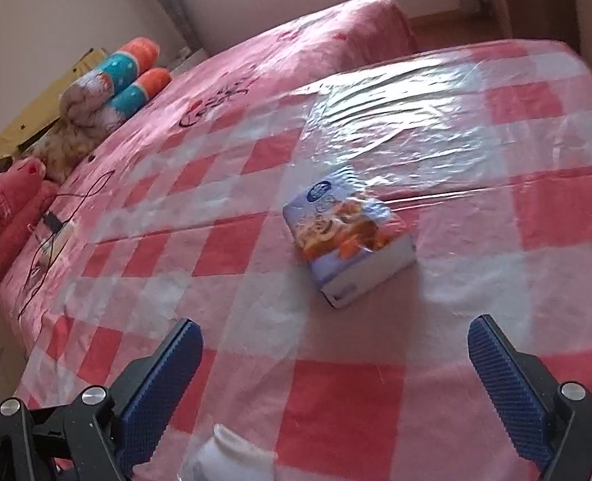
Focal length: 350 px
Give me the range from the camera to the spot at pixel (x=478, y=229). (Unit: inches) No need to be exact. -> 6in
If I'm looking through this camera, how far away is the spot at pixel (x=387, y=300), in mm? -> 167mm
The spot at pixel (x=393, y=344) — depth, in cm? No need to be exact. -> 15cm
